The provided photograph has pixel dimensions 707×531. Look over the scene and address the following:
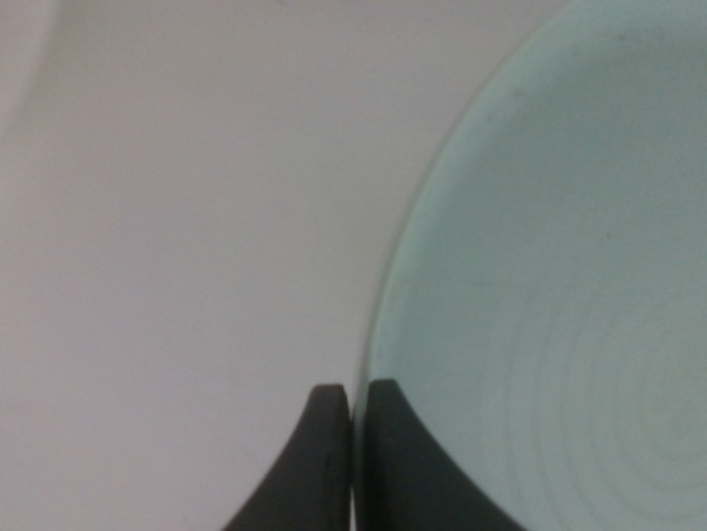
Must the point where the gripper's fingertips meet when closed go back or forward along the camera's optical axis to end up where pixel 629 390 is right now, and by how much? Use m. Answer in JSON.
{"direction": "forward", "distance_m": 0.022}

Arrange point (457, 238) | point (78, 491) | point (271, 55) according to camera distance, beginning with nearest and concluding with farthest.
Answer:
point (457, 238) → point (78, 491) → point (271, 55)

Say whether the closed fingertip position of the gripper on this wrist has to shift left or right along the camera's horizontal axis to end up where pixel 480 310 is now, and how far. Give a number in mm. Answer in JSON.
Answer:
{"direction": "right", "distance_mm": 23}

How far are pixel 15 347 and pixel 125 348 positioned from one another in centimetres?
3.1

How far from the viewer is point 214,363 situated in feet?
0.693

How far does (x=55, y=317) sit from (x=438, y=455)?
15.1 centimetres

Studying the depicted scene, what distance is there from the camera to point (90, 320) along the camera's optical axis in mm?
203

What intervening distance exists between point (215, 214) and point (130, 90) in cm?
4.7

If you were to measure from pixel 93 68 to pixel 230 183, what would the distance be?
2.13 inches

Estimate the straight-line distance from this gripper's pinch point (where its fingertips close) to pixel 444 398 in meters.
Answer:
0.021

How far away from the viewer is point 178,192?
0.211 meters

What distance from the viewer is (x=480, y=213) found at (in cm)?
12.9

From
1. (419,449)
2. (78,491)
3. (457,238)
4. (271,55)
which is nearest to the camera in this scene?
(419,449)

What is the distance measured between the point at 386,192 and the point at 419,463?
0.485ft

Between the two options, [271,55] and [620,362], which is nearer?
[620,362]

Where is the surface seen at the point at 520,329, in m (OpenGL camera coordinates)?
(0.033, -0.013, -0.133)

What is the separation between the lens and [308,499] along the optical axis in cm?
8.0

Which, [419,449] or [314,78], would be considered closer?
[419,449]

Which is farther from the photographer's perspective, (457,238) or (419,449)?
(457,238)

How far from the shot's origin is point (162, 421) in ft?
0.677

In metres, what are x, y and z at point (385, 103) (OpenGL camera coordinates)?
(0.011, 0.055, -0.228)

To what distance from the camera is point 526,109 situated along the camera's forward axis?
0.130 meters

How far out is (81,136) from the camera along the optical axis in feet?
0.672

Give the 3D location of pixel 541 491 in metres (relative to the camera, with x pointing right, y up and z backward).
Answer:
(0.039, -0.047, -0.139)

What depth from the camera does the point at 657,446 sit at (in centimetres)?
14.6

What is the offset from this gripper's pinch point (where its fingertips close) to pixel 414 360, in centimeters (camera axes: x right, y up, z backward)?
(1.0, 1.3, -0.9)

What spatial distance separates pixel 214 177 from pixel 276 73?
4.1 cm
